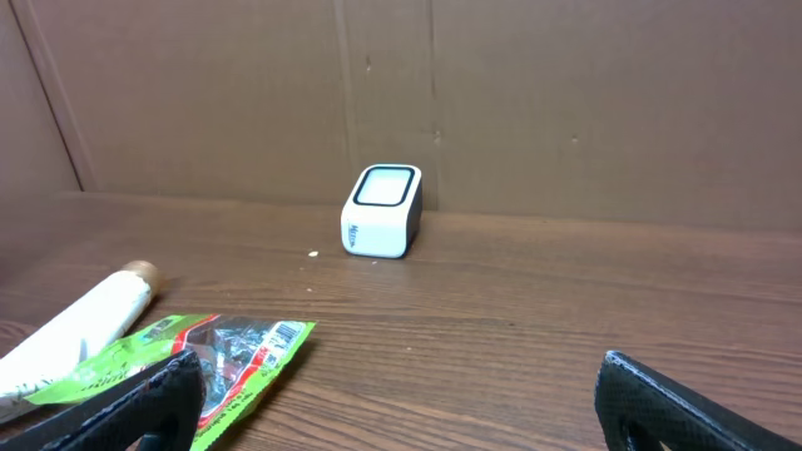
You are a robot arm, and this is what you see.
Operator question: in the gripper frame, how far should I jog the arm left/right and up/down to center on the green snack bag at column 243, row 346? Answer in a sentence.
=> The gripper should go 13.5 centimeters to the left and 17.2 centimeters down.
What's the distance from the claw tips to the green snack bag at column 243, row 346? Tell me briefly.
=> 29.8 centimeters from the fingertips.
